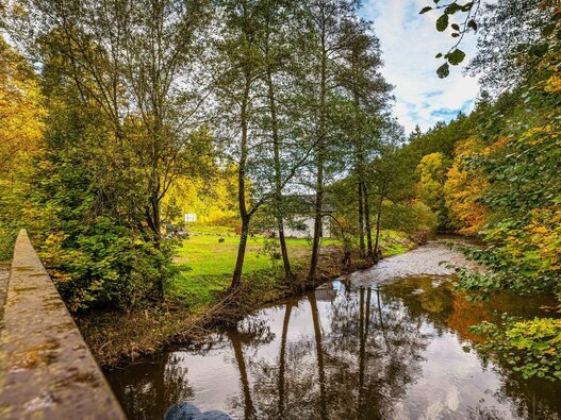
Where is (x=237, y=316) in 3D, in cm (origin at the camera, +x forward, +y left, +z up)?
(1031, 144, -359)

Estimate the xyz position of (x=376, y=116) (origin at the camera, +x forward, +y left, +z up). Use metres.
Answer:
(15.25, -4.51, 4.37)

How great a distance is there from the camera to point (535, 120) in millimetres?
5681

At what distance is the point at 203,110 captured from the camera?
32.0 feet

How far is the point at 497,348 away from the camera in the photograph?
4570 millimetres

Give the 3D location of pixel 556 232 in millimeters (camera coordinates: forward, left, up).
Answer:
(3963, -3407, -292)

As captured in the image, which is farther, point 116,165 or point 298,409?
point 116,165

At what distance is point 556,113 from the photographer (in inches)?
206

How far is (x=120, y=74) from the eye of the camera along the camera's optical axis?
8.55 metres

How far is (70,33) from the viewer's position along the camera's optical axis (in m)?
7.88

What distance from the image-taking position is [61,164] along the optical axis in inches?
316

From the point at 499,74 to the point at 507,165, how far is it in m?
6.49

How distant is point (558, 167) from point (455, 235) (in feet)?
123

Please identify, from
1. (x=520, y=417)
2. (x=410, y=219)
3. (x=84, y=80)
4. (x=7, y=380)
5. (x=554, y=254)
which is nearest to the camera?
(x=7, y=380)

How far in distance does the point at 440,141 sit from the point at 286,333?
49.9 metres

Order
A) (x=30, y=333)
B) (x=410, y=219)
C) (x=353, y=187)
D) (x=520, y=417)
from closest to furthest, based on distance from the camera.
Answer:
1. (x=30, y=333)
2. (x=520, y=417)
3. (x=353, y=187)
4. (x=410, y=219)

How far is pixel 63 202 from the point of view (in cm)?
763

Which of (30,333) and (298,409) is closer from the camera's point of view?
(30,333)

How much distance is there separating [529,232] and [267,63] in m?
8.66

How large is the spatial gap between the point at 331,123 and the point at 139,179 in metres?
6.67

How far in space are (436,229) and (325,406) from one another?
38.5 m

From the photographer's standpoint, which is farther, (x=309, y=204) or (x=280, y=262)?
(x=280, y=262)

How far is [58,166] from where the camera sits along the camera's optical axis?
7.80 metres
